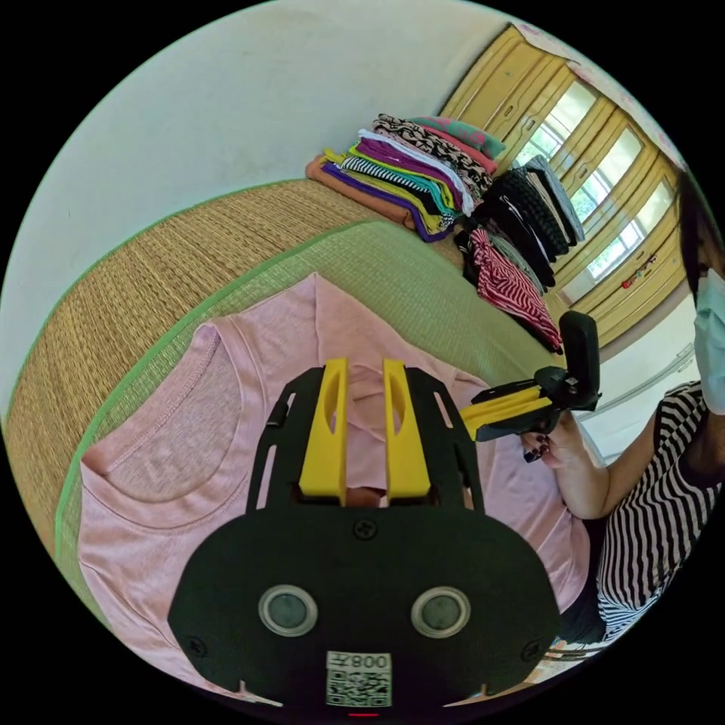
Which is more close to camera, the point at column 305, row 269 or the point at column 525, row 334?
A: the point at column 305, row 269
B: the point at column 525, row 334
A: the point at column 305, row 269
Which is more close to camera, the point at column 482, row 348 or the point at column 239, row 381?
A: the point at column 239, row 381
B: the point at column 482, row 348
A: the point at column 239, row 381
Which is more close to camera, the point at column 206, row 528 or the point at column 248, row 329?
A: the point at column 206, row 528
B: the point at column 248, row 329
A: the point at column 206, row 528
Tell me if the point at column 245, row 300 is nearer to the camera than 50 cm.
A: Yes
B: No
A: Yes
